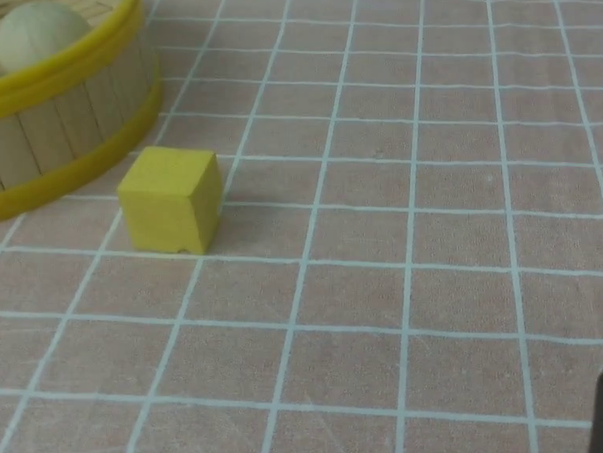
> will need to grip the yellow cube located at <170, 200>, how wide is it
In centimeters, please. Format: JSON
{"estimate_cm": 4.8}
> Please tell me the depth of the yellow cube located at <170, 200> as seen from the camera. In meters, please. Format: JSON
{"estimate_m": 0.317}
